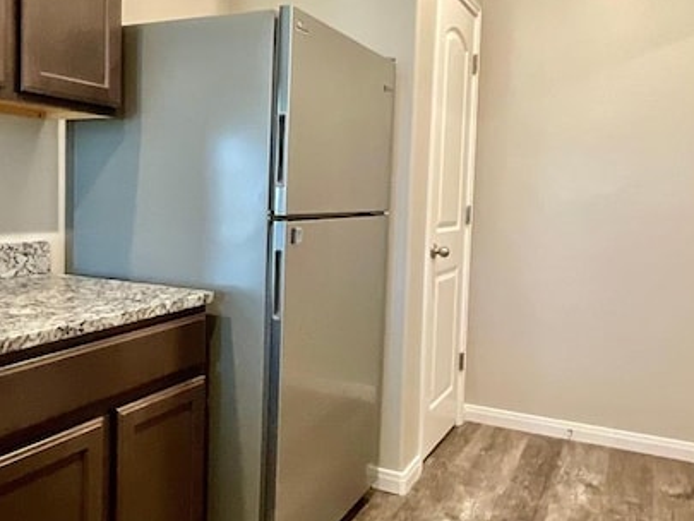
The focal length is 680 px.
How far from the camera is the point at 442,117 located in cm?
293

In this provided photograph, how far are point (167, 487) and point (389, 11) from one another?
6.08 feet

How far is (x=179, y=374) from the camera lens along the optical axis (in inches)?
69.7

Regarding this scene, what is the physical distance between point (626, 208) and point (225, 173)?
218 cm

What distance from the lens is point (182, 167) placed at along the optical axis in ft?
6.24

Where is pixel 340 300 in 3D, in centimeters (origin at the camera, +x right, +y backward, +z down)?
(-3, -224, 13)

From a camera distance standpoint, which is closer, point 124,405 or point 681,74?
point 124,405

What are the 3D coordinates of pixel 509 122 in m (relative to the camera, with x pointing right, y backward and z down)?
(0.81, -3.45, -0.69)

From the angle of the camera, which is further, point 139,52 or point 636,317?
point 636,317

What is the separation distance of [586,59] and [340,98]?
1.72 m

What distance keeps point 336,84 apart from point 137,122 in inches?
24.1

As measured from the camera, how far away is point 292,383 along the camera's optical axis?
1967 mm

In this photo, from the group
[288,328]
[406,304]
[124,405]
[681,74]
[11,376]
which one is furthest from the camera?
[681,74]

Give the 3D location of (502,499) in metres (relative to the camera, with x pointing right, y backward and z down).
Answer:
(0.61, -2.78, 0.94)

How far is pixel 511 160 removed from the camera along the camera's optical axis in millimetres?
3467

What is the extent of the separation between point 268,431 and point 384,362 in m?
0.86

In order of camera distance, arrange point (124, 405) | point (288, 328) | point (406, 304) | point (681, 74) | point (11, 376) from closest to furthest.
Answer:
point (11, 376), point (124, 405), point (288, 328), point (406, 304), point (681, 74)

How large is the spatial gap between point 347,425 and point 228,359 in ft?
2.05

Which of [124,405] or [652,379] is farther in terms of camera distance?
[652,379]

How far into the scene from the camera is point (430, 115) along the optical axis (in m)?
2.76

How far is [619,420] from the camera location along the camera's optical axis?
342cm

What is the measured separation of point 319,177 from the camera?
2.02 m

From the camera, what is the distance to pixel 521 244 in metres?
3.49
